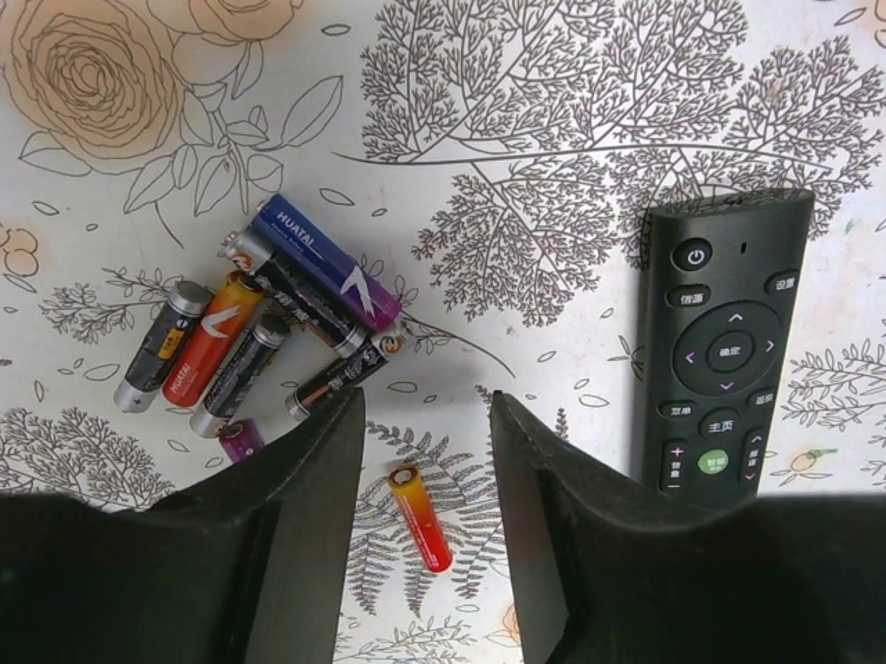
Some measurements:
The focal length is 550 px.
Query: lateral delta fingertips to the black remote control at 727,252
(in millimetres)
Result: I'd say 74 millimetres right.
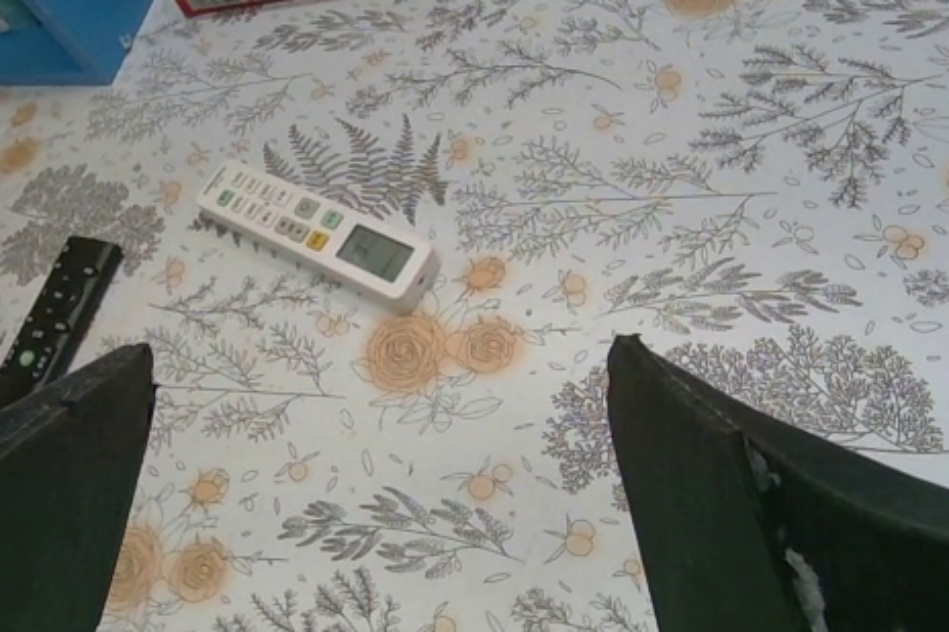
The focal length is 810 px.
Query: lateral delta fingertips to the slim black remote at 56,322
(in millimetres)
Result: I'd say 188 millimetres left.
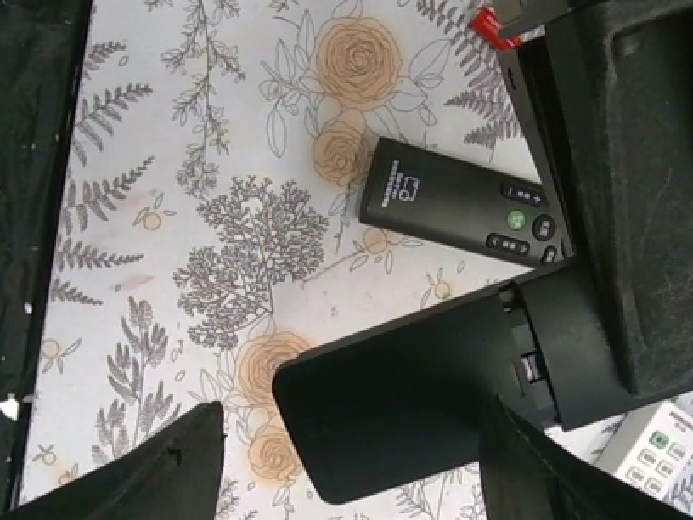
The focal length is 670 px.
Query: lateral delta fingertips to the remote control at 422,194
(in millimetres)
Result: I'd say 30 millimetres right.
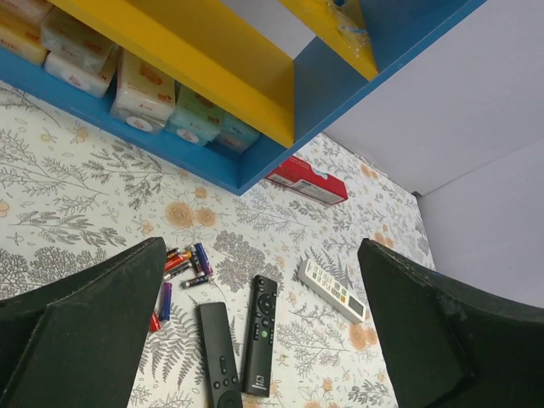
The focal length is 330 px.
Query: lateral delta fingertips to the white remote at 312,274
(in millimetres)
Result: I'd say 76 millimetres right.
